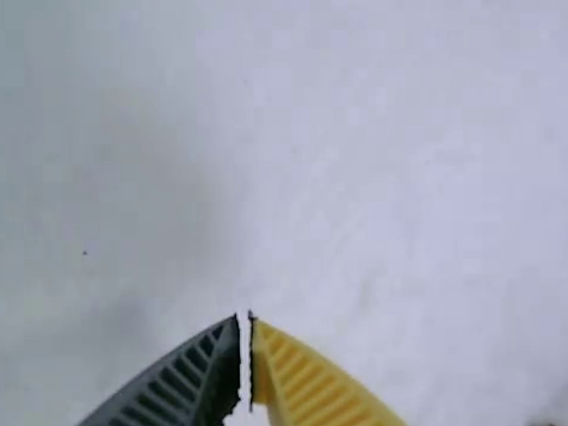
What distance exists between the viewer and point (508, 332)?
0.155m

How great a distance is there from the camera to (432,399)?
0.492 ft

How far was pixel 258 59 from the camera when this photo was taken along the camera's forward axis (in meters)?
0.153

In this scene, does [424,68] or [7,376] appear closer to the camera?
[7,376]

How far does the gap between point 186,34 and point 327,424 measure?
0.359 feet

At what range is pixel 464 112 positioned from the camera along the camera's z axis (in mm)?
160

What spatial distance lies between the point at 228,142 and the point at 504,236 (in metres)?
0.084

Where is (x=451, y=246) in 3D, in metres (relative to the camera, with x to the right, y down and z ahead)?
(0.048, 0.010, 0.155)

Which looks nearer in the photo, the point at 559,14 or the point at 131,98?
the point at 131,98

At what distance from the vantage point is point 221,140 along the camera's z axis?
149mm

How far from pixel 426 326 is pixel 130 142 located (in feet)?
0.316

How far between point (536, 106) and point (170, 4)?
11.0 centimetres

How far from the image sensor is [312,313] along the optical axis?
0.485 ft

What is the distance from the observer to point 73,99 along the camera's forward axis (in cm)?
14.5

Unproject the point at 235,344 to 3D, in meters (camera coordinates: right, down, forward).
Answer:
(-0.011, 0.029, 0.118)

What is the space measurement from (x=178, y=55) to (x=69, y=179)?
4.5cm

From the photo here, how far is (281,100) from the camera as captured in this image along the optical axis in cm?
15.3

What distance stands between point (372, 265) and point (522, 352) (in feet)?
0.165

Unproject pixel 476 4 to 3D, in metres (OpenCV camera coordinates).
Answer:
(0.057, -0.061, 0.164)

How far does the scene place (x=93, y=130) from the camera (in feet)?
0.475
